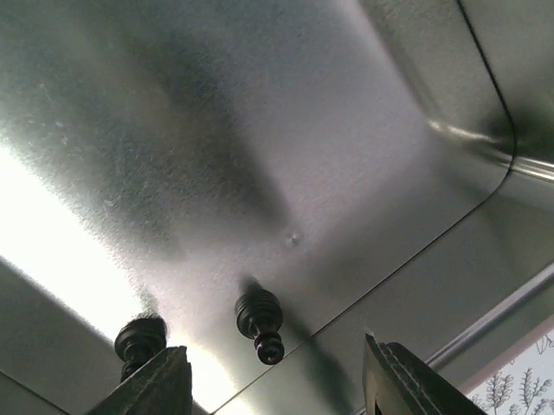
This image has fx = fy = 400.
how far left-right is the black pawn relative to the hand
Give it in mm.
Left 9 millimeters

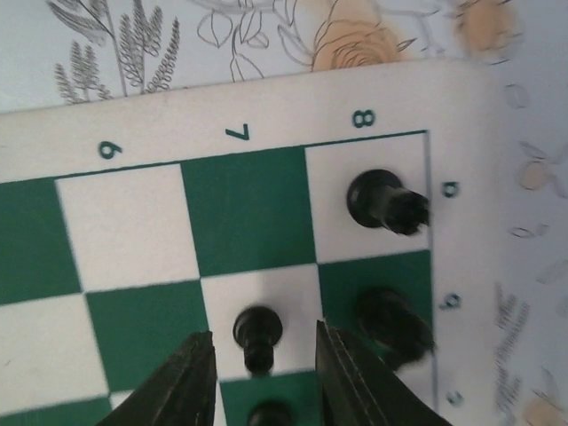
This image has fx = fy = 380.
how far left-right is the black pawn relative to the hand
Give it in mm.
Left 5 millimeters

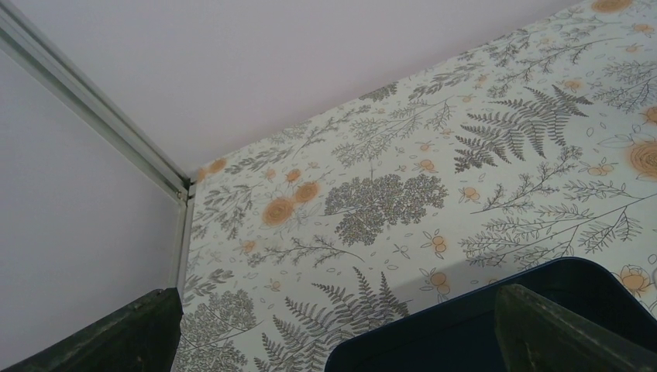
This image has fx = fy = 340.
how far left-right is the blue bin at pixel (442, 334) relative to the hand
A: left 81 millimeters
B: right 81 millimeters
B: right 81 millimeters

